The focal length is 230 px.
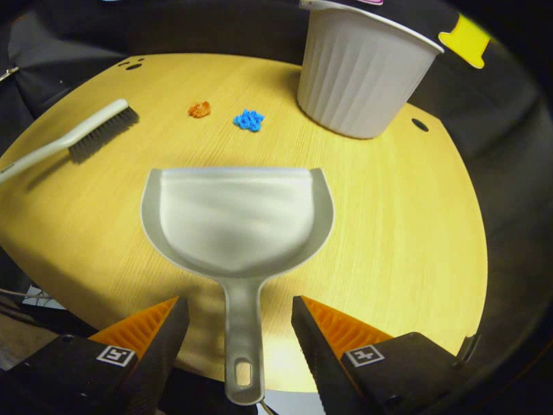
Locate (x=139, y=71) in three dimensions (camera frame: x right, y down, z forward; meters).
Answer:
(-0.360, -0.439, 0.408)

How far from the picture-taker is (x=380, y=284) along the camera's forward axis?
232 millimetres

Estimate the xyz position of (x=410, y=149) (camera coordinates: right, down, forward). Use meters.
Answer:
(0.278, -0.131, 0.375)

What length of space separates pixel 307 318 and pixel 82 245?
26.4cm

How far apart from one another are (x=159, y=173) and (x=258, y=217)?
0.134 meters

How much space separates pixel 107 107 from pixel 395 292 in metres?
0.506

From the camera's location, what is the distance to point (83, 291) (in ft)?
0.525

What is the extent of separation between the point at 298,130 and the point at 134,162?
0.856 feet

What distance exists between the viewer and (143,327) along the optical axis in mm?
86

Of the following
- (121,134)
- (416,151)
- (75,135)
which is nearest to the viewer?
(75,135)

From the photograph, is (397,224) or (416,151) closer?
(397,224)

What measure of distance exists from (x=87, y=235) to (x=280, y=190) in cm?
25.2

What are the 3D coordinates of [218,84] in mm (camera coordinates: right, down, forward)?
(-112, -298, 387)

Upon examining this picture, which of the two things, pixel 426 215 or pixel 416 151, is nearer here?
pixel 426 215

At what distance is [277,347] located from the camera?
0.180 metres

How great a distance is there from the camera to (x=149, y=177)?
0.217 meters

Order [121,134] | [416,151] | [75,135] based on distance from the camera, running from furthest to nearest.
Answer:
1. [416,151]
2. [121,134]
3. [75,135]

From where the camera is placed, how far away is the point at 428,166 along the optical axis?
359mm

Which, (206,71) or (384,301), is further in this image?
(206,71)

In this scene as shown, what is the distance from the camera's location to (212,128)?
1.029ft

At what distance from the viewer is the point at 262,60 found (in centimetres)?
48.8

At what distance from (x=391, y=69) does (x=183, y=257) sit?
0.359 m

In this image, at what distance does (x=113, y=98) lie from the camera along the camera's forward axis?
1.090 feet
